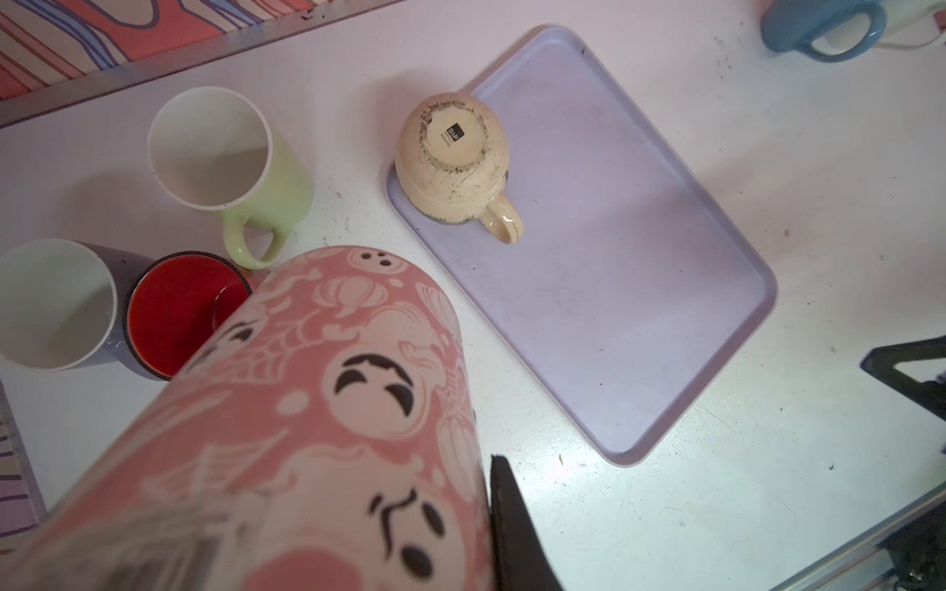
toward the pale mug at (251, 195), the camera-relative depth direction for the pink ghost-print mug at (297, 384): farther
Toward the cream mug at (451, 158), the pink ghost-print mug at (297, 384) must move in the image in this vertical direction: up.
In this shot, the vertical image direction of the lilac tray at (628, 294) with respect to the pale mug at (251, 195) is down.
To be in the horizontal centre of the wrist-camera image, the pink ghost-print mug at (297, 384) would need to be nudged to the right.
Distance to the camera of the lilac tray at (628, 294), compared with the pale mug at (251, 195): farther.
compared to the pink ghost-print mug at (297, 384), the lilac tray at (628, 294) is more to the right in this shot.
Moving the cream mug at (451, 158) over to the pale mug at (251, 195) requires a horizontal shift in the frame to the left.
